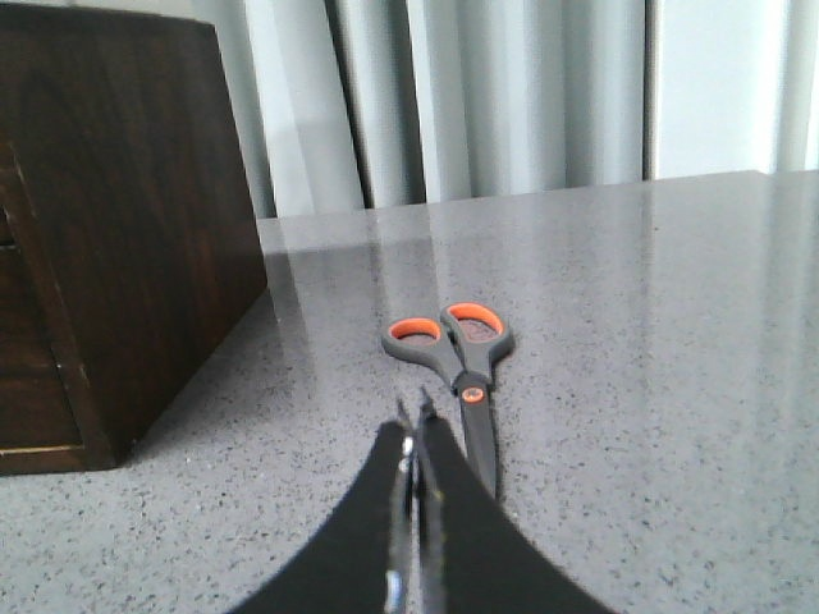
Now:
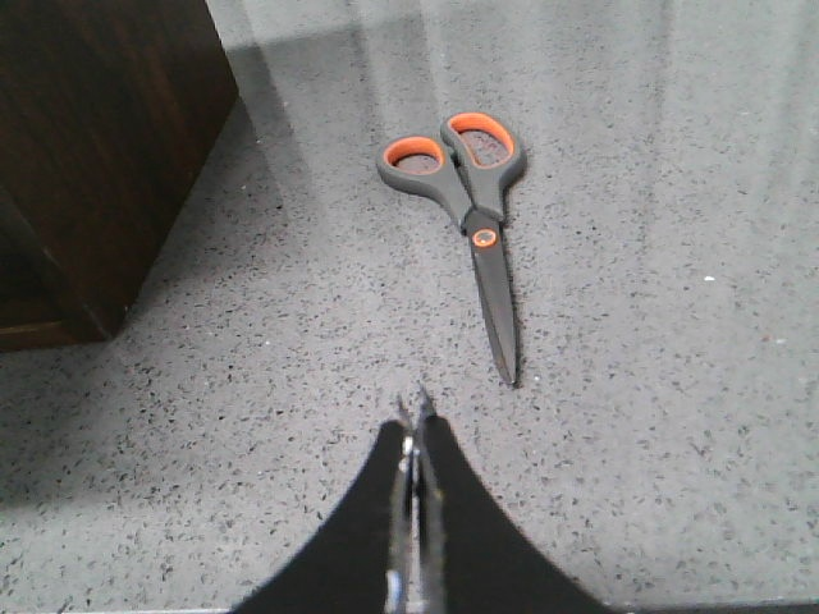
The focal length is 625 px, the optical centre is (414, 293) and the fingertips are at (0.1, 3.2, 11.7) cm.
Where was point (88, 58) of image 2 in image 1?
[154, 226]
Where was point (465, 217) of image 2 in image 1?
[457, 378]
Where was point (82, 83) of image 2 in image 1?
[145, 243]
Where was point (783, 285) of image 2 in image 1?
[744, 447]
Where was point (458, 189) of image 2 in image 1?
[452, 356]
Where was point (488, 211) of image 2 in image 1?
[477, 375]
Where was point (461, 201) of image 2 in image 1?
[453, 365]
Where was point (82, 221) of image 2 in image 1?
[117, 353]
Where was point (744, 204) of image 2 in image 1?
[708, 383]
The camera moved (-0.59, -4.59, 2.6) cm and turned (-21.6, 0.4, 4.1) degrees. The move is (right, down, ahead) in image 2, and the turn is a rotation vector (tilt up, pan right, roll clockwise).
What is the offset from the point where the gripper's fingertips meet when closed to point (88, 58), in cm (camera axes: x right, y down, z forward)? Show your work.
In image 1: (154, 226)
Lens distortion: small
Without the rotation = (154, 226) rotated by (21.6, -0.4, -4.1) degrees = (104, -13)
Disparity in y = -13 - 58 = -71 px
Pixels from centre = -13 - 293 = -306 px
Depth = (focal length × move down - pixels from centre × move ahead) / disparity = (625 × (-4.59) - (-306) × 2.6) / (-71) = (-2868.75 - (-795.6)) / (-71) = -2073.15 / (-71) = 29.2 cm
Right of the camera ≈ -15.0 cm
Down from the camera ≈ -10.9 cm
Offset = (right, down, depth) - fingertips = (-15.0, -10.9, 29.2) - (0.1, 3.2, 11.7) = (-15.1, -14.1, 17.5) cm
Between the fingers? no
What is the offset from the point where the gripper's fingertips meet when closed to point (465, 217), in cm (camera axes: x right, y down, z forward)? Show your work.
In image 1: (457, 378)
Lens distortion: small
Without the rotation = (457, 378) rotated by (21.6, -0.4, -4.1) degrees = (451, 136)
Disparity in y = 136 - 217 = -81 px
Pixels from centre = 136 - 293 = -157 px
Depth = (focal length × move down - pixels from centre × move ahead) / disparity = (625 × (-4.59) - (-157) × 2.6) / (-81) = (-2868.75 - (-408.2)) / (-81) = -2460.55 / (-81) = 30.4 cm
Right of the camera = (x - centre x) × depth / focal length = (465 - 414) × 30.4 / 625 = 2.5 cm
Down from the camera = (y - centre y) × depth / focal length = (217 - 293) × 30.4 / 625 = -3.7 cm
Offset = (right, down, depth) - fingertips = (2.5, -3.7, 30.4) - (0.1, 3.2, 11.7) = (2.4, -6.9, 18.7) cm
Between the fingers? no
